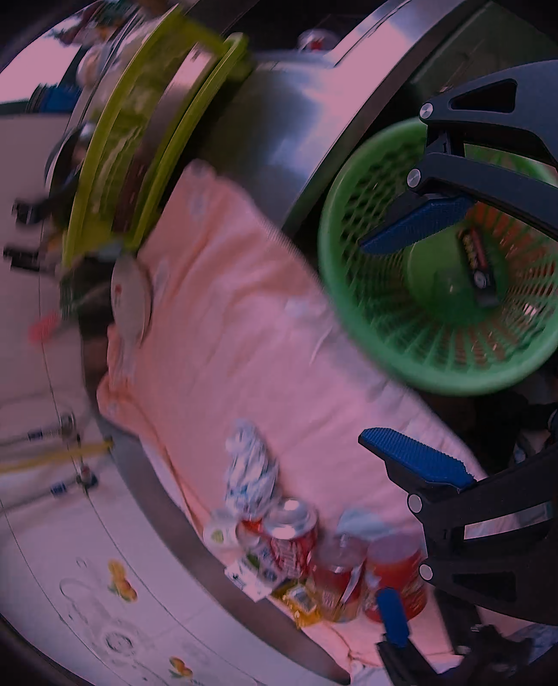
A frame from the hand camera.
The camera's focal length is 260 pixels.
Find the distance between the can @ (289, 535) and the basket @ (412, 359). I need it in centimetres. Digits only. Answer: 22.6
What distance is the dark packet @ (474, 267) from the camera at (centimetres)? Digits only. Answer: 34.8
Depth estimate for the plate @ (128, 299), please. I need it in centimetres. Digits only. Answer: 46.8
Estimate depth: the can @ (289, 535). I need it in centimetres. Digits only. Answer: 23.0
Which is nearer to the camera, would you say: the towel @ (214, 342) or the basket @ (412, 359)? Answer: basket
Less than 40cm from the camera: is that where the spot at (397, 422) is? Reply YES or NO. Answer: YES.
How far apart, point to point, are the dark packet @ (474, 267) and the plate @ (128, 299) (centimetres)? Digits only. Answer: 65.5
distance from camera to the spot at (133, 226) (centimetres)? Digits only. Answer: 32.7
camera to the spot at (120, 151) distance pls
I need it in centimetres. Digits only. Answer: 22.1
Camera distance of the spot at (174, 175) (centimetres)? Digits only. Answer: 35.0
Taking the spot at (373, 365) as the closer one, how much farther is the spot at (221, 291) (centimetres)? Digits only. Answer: 4.4
